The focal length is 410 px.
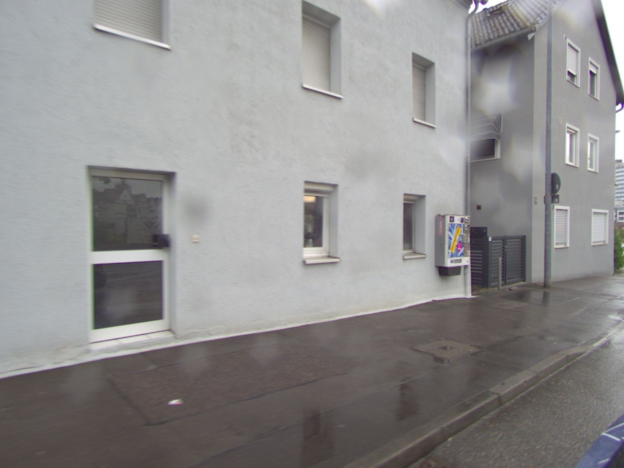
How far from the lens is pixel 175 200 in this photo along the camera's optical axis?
477 cm

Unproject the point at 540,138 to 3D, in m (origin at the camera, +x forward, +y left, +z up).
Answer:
(12.51, -6.81, 2.73)

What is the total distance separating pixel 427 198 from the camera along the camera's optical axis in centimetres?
829

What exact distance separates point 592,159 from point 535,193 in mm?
6559

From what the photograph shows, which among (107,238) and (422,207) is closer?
(107,238)

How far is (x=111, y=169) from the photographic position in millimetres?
4417

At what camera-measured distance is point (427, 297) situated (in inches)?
322

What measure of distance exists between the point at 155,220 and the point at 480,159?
11648mm

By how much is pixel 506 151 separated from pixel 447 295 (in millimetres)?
6435

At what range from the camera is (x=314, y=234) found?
6.74m

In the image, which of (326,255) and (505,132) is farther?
(505,132)

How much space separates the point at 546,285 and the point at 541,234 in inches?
72.4

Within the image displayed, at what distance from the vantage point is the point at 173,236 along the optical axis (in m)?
4.83

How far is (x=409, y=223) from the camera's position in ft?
27.7

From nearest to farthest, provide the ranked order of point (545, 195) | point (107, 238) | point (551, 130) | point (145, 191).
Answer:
point (107, 238) → point (145, 191) → point (551, 130) → point (545, 195)

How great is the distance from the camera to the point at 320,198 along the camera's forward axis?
689 centimetres

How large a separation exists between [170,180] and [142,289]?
4.26 feet

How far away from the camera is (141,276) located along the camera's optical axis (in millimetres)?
4681

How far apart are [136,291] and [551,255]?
36.3 ft

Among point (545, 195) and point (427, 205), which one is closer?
point (427, 205)

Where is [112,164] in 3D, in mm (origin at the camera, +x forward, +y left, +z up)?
(4249, 2151, 717)

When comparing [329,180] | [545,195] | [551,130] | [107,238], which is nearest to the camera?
[107,238]

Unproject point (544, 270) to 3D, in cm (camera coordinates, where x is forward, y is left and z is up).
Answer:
(1284, -708, -107)
